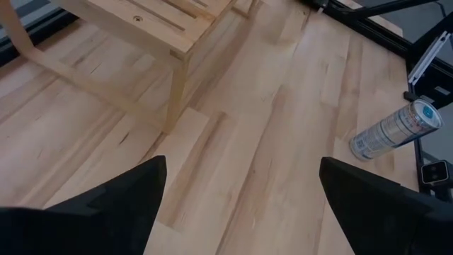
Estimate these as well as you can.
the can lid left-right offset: 295 mm right
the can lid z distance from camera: 349 mm
